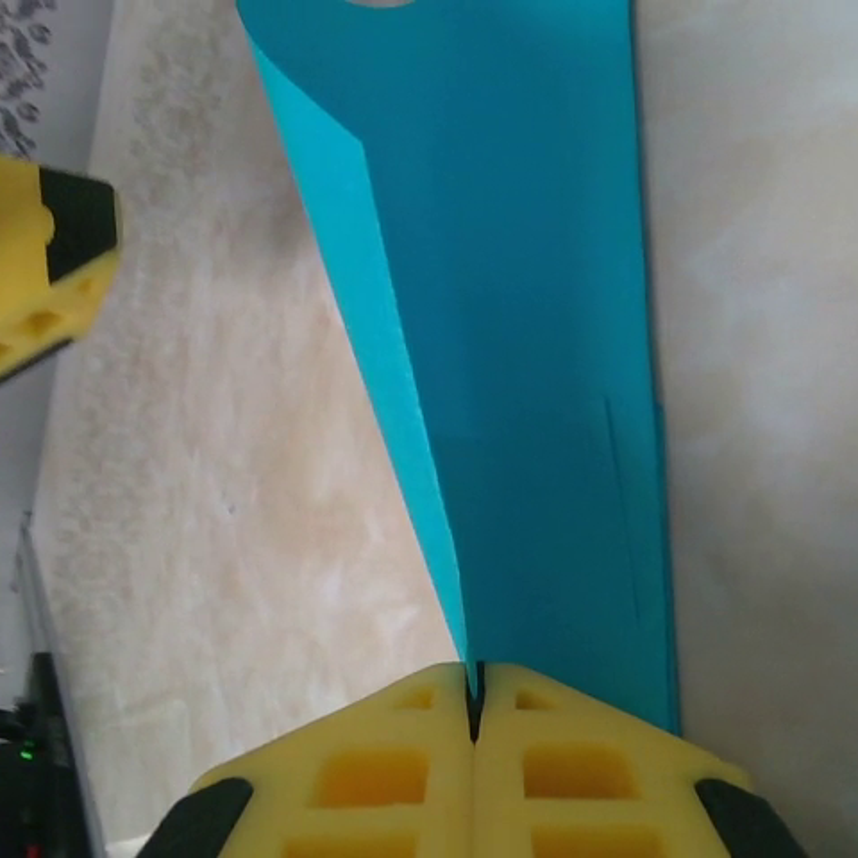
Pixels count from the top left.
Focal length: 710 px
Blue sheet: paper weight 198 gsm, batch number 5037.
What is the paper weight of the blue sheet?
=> 198 gsm
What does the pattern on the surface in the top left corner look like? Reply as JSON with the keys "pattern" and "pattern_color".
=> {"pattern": "floral", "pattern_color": "dark grey"}
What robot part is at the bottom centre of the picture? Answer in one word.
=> Gripper
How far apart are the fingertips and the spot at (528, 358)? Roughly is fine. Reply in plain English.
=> The spot at (528, 358) lies roughly 5 cm from the fingertips.
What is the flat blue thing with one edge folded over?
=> It is a folded sheet of blue paper or card.
